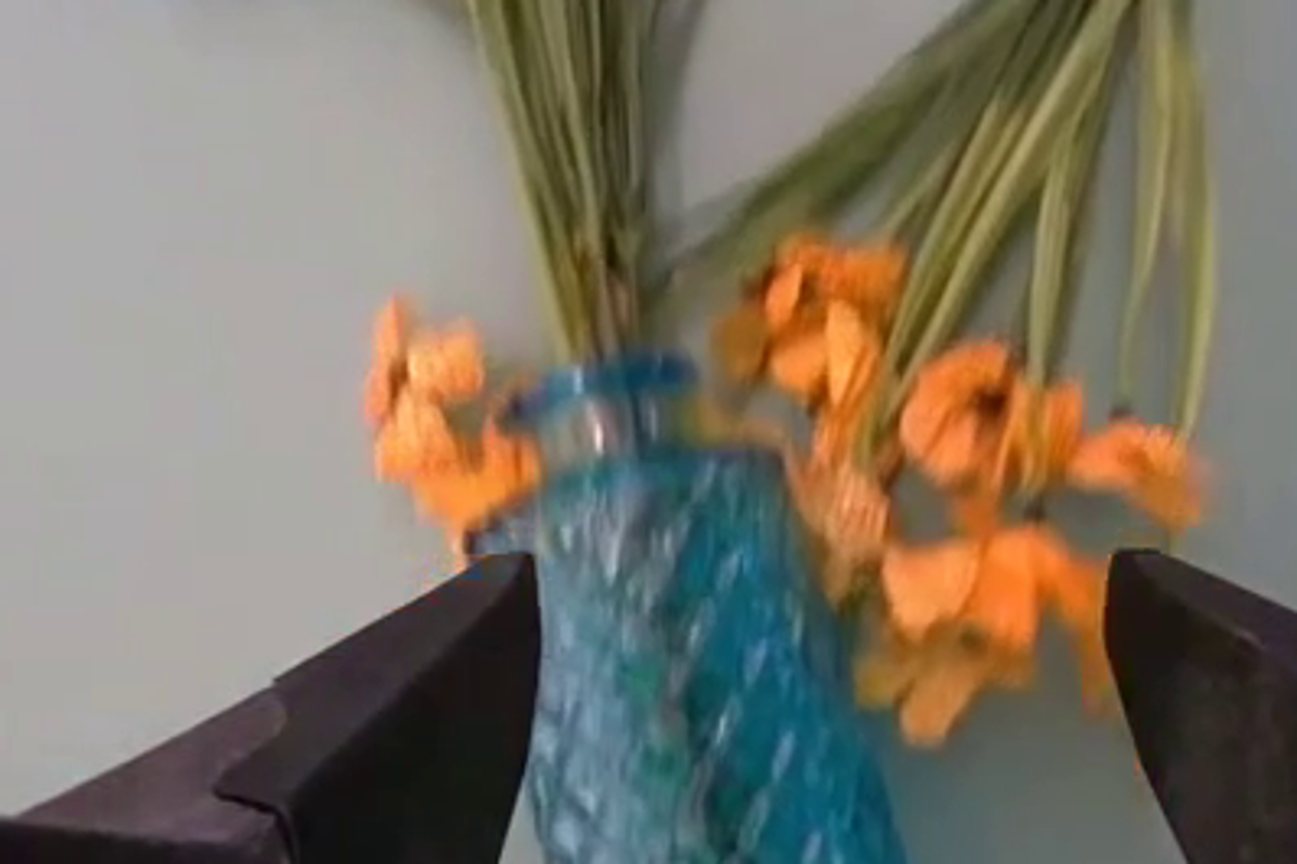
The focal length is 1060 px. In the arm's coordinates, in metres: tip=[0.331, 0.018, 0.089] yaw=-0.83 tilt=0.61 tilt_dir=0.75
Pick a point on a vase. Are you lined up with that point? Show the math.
Vase: pixel (705, 787)
Where the gripper would land if lowered straight down: (798, 637)
Error right in the image ≈ -0.015 m
Error up in the image ≈ -0.022 m
Image right, in the arm's axes = (cos(yaw), sin(yaw)) = (cos(-0.83), sin(-0.83)) = (0.675, -0.738)
Image up, in the arm's axes = (-sin(yaw), cos(yaw)) = (0.738, 0.675)
Move = error right × image right + error up × image up = -0.015 × (0.675, -0.738) + (-0.022) × (0.738, 0.675) = (-0.026, -0.004) m
Goal = tip + move = (0.331, 0.018) + (-0.026, -0.004) = (0.305, 0.014) m
Distance to move = √((-0.026)² + (-0.004)²) = 0.026 m
Lined up (within 0.02 m)? 0.026 ≥ 0.02, so no
